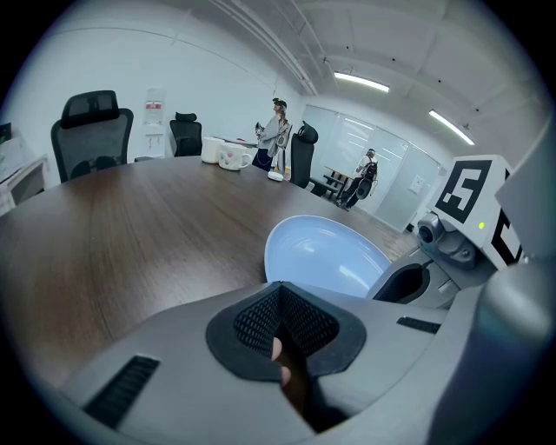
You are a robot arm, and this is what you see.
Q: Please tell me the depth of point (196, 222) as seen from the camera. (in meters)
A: Around 0.196 m.
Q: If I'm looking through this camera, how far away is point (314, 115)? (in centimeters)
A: 398.8 cm, roughly.
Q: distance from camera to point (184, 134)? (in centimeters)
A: I'd say 159.0 cm.
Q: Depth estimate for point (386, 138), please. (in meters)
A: 3.149 m, roughly.
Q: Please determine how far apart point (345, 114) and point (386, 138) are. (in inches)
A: ~62.5 in
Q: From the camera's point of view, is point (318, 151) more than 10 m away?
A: Nope
